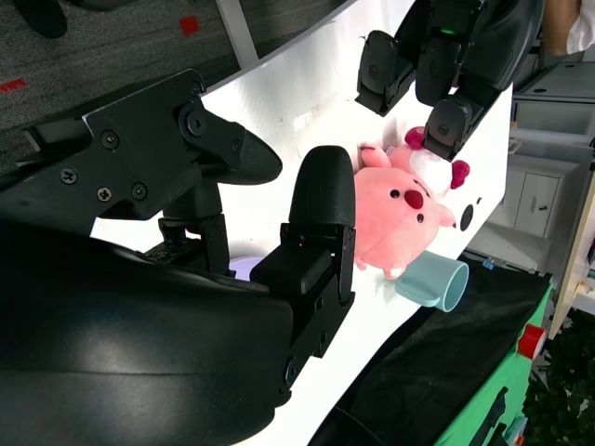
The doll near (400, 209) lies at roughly 0.401 metres from the camera.
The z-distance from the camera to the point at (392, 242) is 0.408 metres.
